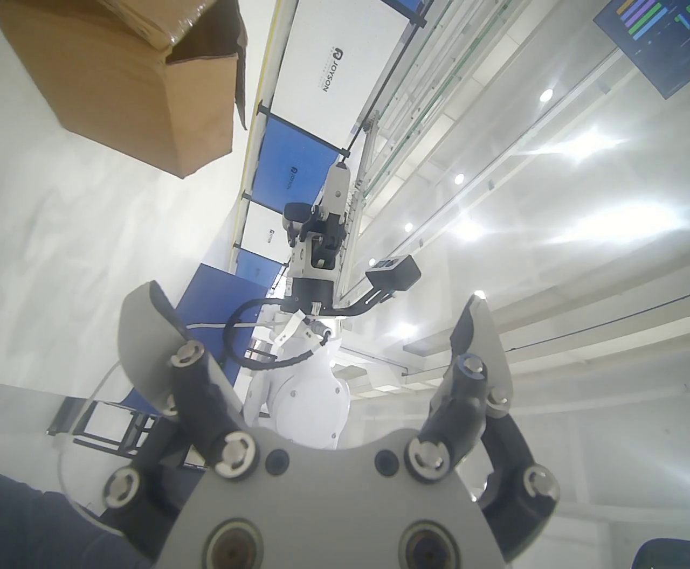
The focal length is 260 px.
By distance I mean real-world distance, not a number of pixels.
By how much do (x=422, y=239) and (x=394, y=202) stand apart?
124.3 cm

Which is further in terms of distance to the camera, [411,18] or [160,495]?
[411,18]

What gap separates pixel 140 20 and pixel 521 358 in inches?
222.89

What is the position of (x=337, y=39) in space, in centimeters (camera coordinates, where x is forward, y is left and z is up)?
(239.2, -1.9, 239.2)

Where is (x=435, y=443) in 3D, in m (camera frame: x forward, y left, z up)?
(0.063, -0.025, -0.040)

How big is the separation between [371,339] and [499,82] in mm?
5967

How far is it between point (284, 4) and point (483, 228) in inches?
163.01

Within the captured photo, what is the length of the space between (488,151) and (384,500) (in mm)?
5083

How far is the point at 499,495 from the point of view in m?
0.067

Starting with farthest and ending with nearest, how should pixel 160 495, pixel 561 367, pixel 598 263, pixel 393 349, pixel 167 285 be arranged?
pixel 393 349
pixel 561 367
pixel 598 263
pixel 167 285
pixel 160 495

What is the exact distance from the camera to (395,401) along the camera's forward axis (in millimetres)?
6921

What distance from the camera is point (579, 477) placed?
373.7 centimetres

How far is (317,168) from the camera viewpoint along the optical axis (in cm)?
351.0

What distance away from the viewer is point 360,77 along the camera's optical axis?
260.4 centimetres

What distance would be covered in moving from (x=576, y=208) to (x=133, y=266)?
15.665 feet

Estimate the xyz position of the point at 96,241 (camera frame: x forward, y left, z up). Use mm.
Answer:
(228, 222, 40)

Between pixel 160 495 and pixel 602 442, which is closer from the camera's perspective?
pixel 160 495

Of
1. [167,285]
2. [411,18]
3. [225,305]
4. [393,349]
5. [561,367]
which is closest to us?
[167,285]

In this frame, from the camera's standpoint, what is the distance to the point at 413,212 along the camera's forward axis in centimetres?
556.5

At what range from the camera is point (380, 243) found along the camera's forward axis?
6604mm

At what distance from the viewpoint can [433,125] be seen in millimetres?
4737

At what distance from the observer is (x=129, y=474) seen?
0.065 metres
